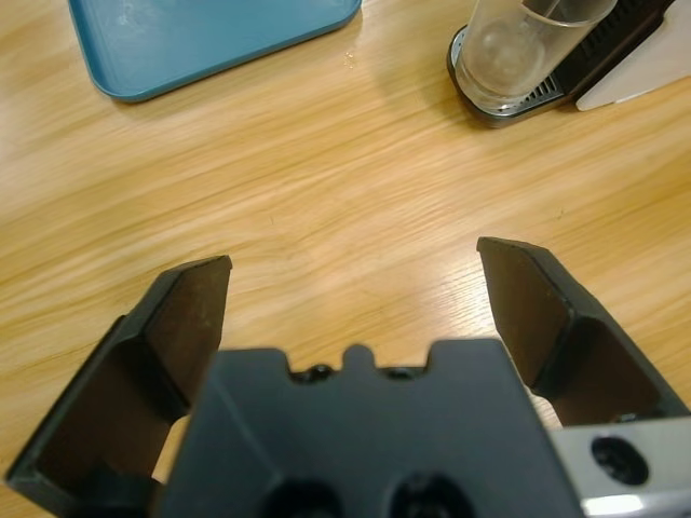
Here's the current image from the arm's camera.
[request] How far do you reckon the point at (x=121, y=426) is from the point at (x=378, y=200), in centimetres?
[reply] around 23.1 centimetres
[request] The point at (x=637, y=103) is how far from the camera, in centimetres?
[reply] around 28.0 centimetres
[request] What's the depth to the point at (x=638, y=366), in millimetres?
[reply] around 61 millimetres
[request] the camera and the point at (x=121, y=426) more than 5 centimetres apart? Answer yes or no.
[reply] yes
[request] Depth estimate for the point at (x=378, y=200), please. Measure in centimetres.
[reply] around 26.6 centimetres
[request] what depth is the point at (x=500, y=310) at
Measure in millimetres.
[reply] around 105 millimetres
